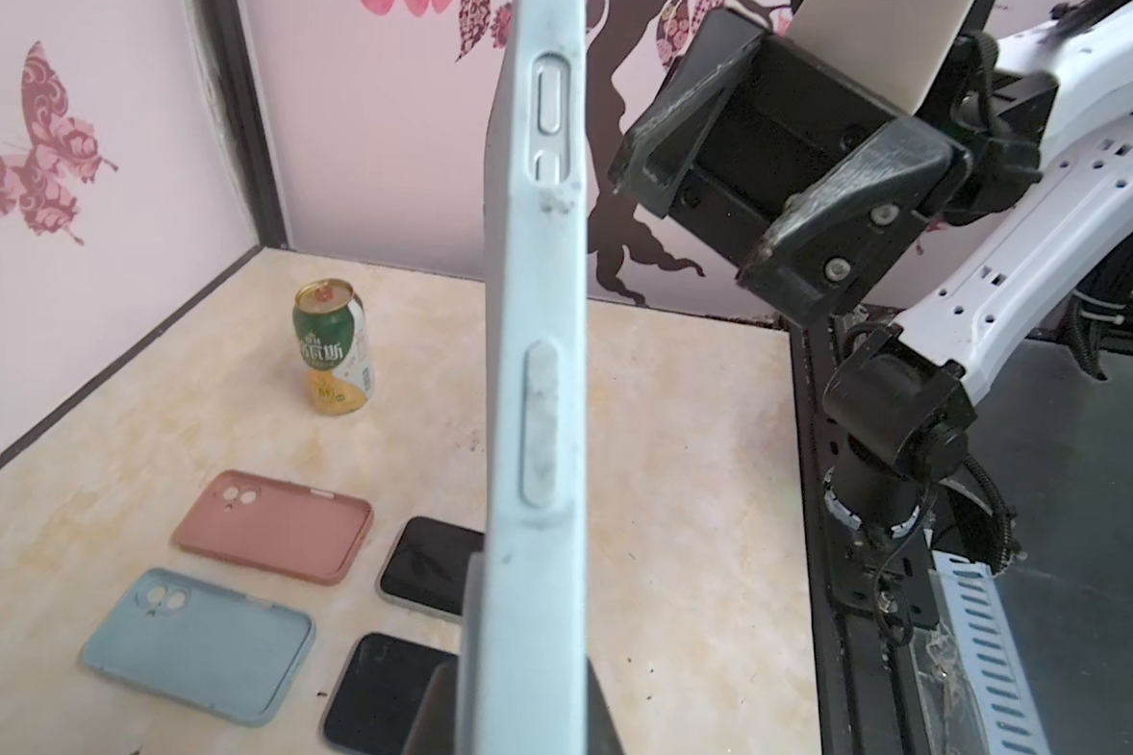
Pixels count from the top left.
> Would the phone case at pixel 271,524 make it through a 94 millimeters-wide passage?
yes
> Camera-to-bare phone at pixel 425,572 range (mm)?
495 millimeters
